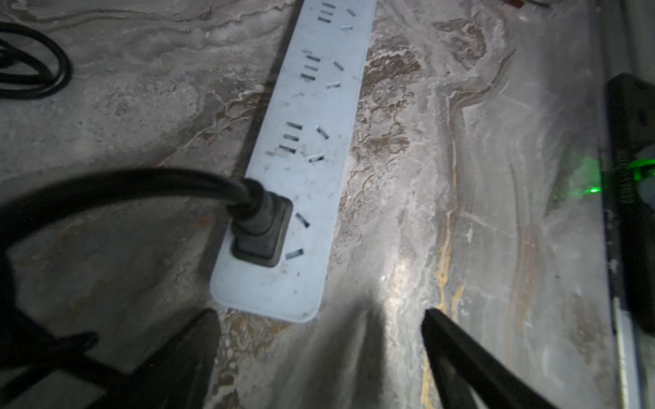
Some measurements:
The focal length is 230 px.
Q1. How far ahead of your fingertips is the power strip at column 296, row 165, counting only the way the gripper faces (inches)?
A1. 1.6

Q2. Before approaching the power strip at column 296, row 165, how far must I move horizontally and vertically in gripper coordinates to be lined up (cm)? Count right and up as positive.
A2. -1.2, 4.9

